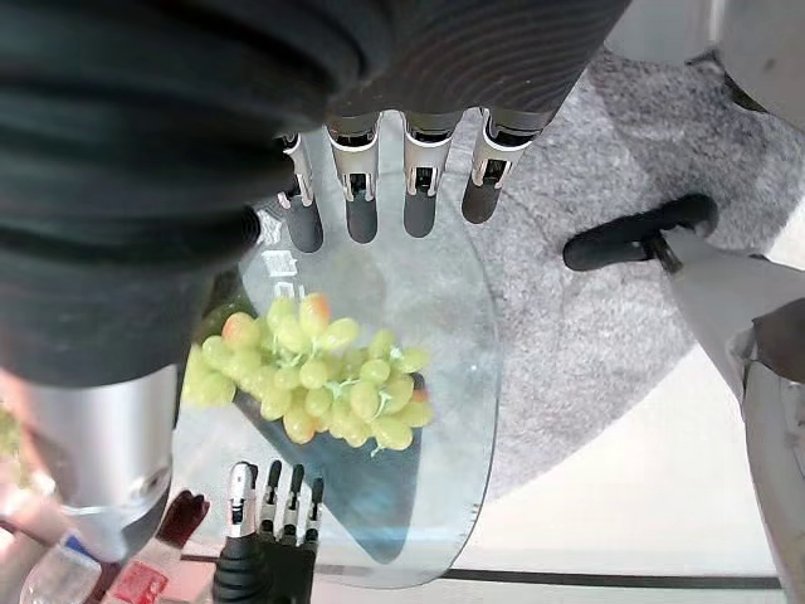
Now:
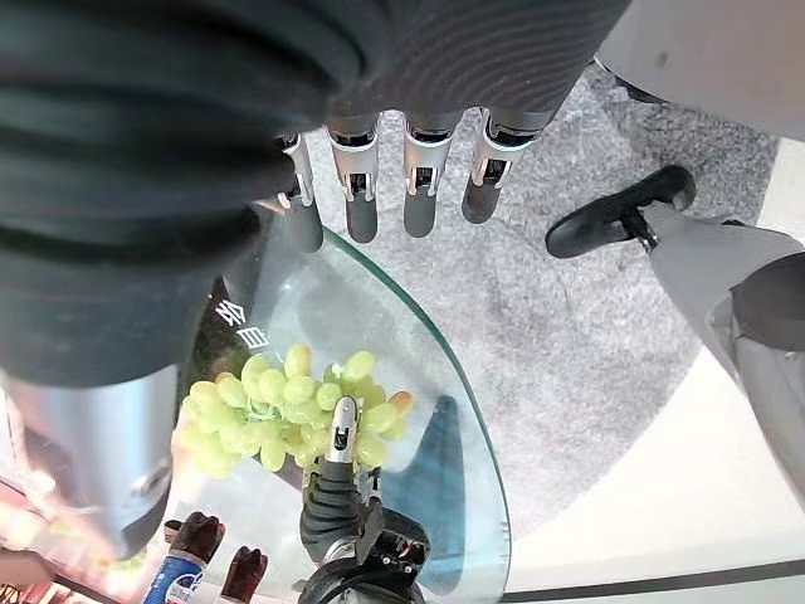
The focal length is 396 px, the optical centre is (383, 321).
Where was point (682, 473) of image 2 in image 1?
[613, 483]
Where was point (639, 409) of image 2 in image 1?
[595, 419]
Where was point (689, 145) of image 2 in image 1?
[726, 176]
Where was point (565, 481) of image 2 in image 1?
[505, 473]
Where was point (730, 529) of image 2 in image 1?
[638, 539]
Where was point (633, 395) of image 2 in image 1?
[593, 405]
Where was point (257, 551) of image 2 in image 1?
[200, 497]
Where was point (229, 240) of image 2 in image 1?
on the gripper
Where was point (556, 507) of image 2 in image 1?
[489, 495]
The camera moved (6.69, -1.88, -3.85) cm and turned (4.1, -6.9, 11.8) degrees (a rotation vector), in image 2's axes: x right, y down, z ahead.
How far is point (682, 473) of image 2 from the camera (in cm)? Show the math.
Same point in image 1: (613, 483)
Lens distortion: small
Corrected for the turn = (613, 483) rotated by (-4.1, 6.9, -11.8) degrees = (726, 471)
Shift in x = 726 - 682 = 44 px
Pixels from centre = 726 - 383 = 343 px
Depth = (focal length * move right - pixels from centre * move ahead) / shift = (396 * 6.69 - 343 * (-3.85)) / 44 = (2649.24 - (-1320.55)) / 44 = 3969.79 / 44 = 90.2 cm
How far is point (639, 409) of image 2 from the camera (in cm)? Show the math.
Same point in image 1: (595, 419)
Lens distortion: small
Corrected for the turn = (595, 419) rotated by (-4.1, 6.9, -11.8) degrees = (686, 403)
Shift in x = 686 - 639 = 47 px
Pixels from centre = 686 - 383 = 303 px
Depth = (focal length * move right - pixels from centre * move ahead) / shift = (396 * 6.69 - 303 * (-3.85)) / 47 = (2649.24 - (-1166.55)) / 47 = 3815.79 / 47 = 81.2 cm
